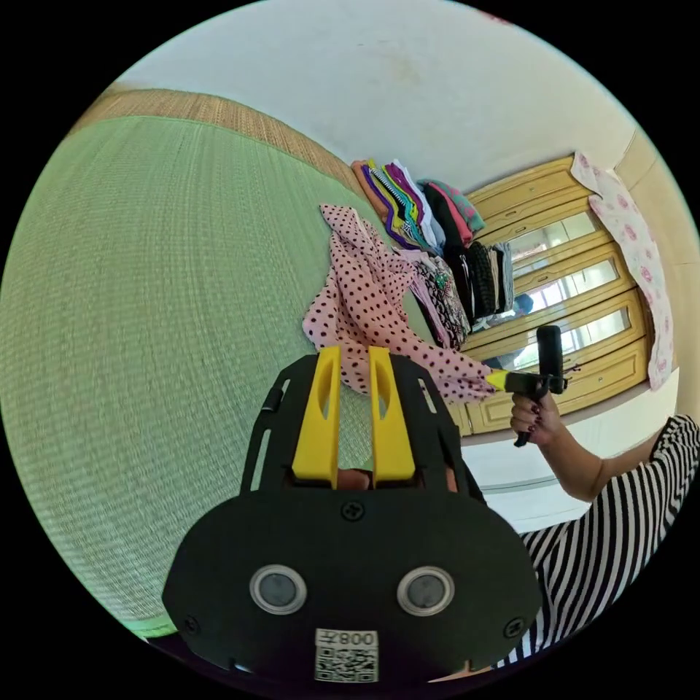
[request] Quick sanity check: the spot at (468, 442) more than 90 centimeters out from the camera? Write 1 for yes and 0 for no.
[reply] 1
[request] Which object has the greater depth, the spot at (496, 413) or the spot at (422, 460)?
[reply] the spot at (496, 413)
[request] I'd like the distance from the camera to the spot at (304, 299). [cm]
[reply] 32.0 centimeters
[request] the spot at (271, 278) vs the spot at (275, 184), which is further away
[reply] the spot at (275, 184)
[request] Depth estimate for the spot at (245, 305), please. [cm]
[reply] 23.7 centimeters
